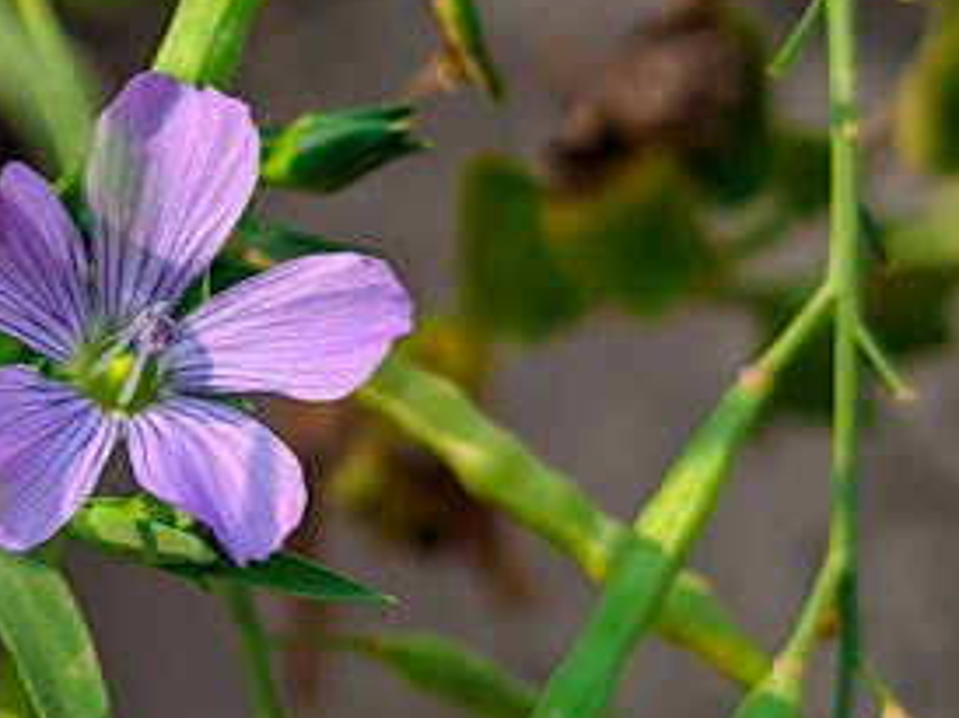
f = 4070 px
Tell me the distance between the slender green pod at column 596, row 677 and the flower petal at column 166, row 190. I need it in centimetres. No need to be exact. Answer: approx 4 cm
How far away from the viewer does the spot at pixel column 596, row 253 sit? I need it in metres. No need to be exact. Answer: Its depth is about 0.31 m.
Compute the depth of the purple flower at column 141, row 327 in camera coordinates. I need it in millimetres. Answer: That's 212 mm.
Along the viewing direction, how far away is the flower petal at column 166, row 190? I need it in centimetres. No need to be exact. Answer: Somewhere near 21 cm.
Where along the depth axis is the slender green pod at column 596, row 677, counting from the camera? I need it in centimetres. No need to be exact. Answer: Depth: 22 cm.
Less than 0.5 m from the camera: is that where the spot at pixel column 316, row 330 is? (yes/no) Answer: yes
